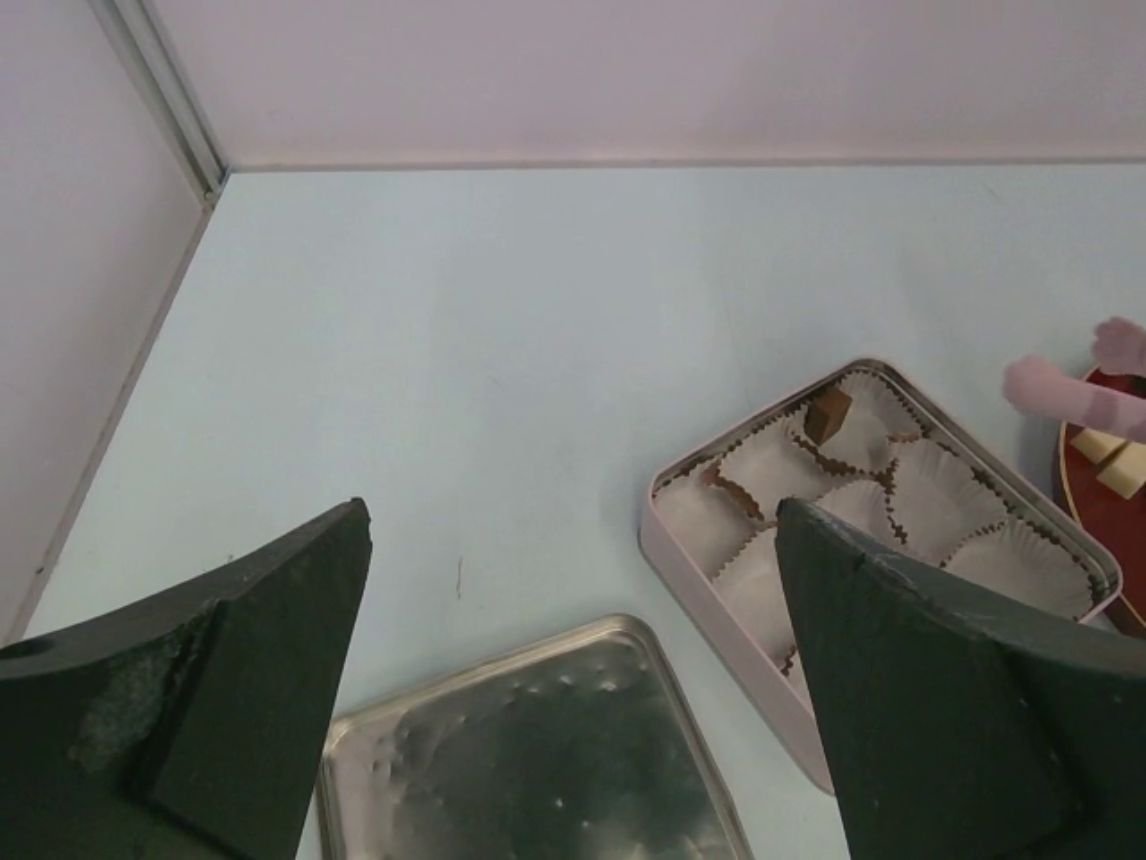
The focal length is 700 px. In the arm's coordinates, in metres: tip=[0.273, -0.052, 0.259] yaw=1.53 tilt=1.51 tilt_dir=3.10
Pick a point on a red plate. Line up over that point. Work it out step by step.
Red plate: pixel (1116, 520)
Where the gripper would land: (583, 759)
Error right in the image: about 0.320 m
Error up in the image: about 0.129 m
Image right, in the arm's axes = (cos(yaw), sin(yaw)) = (cos(1.53), sin(1.53)) = (0.041, 0.999)
Image up, in the arm's axes = (-sin(yaw), cos(yaw)) = (-0.999, 0.041)
Move = error right * image right + error up * image up = 0.320 * (0.041, 0.999) + 0.129 * (-0.999, 0.041) = (-0.116, 0.325) m
Target = tip + move = (0.273, -0.052) + (-0.116, 0.325) = (0.157, 0.273) m
Distance to move = sqrt((-0.116)^2 + 0.325^2) = 0.345 m
Lined up before moving (within 0.02 m)? 0.345 >= 0.02, so no
